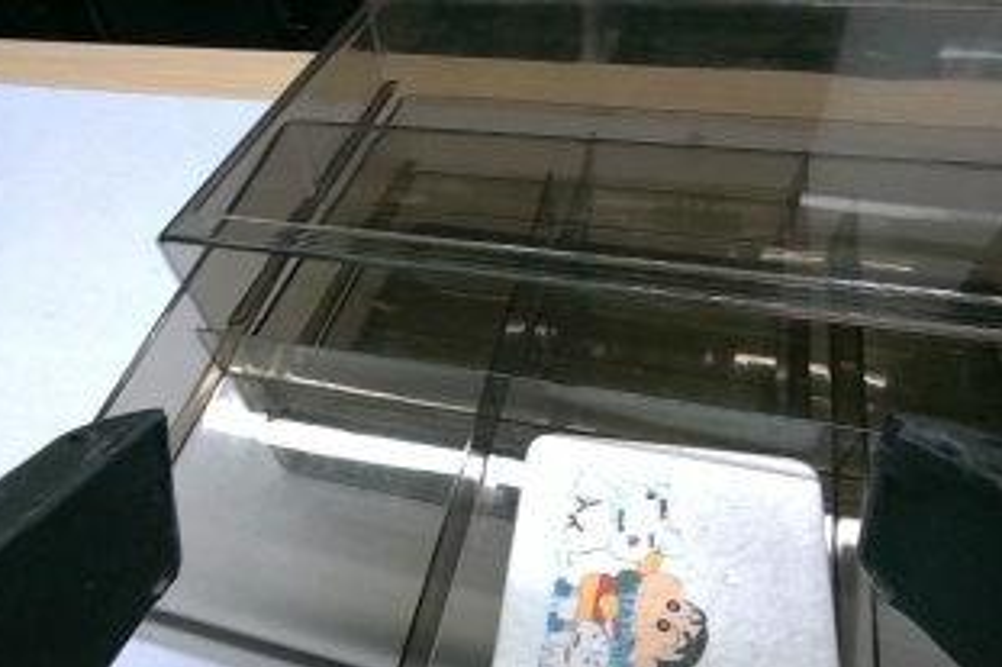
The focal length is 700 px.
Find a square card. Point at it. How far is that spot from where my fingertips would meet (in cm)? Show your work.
Where the fingertips would meet: pixel (508, 439), depth ≈ 11.2 cm
Square card: pixel (668, 639), depth ≈ 12.1 cm
Ahead = object depth - fingertip depth = 12.1 - 11.2 = 0.9 cm
Right of the fingertips ≈ 2.9 cm
Down from the fingertips ≈ 3.6 cm
Distance = sqrt(ahead^2 + right^2 + down^2) = sqrt(0.9^2 + 2.9^2 + 3.6^2) = 4.7 cm
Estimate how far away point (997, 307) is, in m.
0.123
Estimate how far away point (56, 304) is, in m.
0.310
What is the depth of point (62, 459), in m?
0.073
